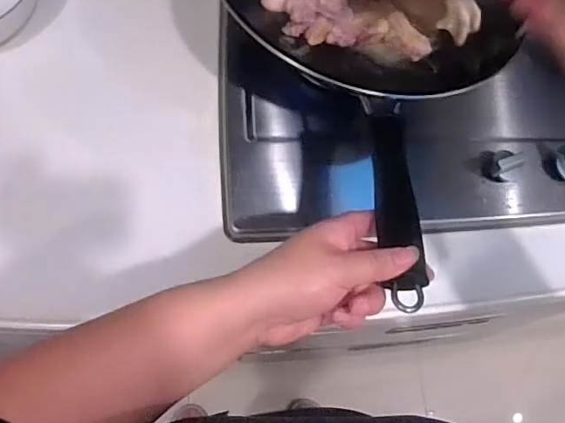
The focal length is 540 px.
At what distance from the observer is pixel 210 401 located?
1.254m

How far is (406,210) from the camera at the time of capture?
0.371 metres

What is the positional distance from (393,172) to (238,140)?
222mm

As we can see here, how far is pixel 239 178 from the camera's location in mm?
541

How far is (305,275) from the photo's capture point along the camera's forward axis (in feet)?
1.031

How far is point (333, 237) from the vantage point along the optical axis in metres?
0.334

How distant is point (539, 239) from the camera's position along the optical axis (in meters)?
0.565

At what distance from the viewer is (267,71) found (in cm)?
59.6

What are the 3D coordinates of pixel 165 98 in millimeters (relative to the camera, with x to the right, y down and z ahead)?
(-130, -121, 572)

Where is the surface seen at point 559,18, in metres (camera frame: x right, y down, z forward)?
(0.135, -0.095, 0.227)

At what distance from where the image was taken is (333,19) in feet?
1.719

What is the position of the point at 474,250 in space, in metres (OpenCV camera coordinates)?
(0.205, 0.043, 0.552)

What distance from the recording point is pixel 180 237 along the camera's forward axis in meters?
0.529
